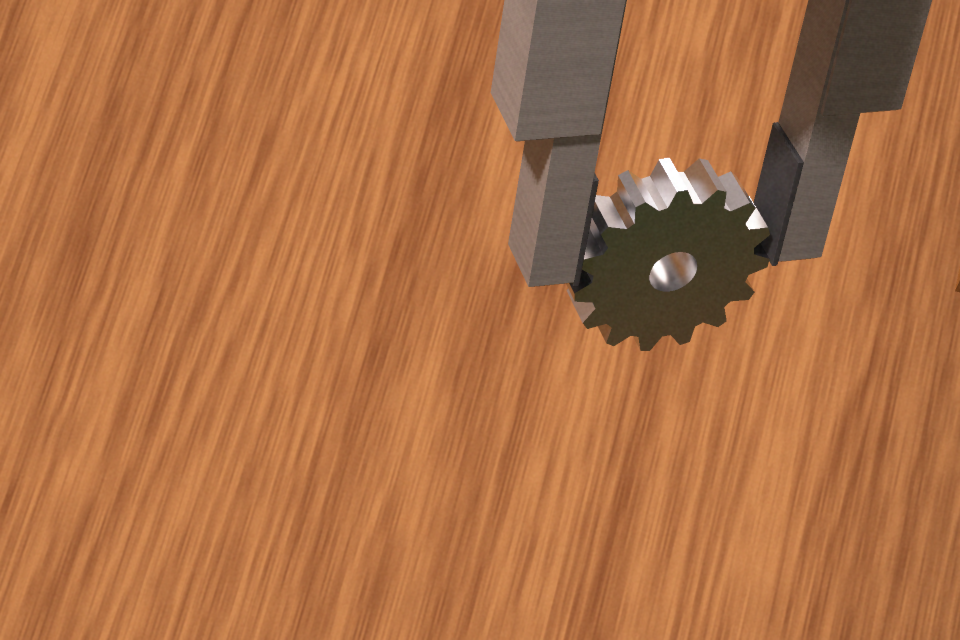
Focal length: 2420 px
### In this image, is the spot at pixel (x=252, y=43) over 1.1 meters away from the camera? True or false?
True

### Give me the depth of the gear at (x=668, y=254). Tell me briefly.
0.65 meters.

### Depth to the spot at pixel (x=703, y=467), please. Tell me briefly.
The spot at pixel (x=703, y=467) sits about 1.94 meters away.

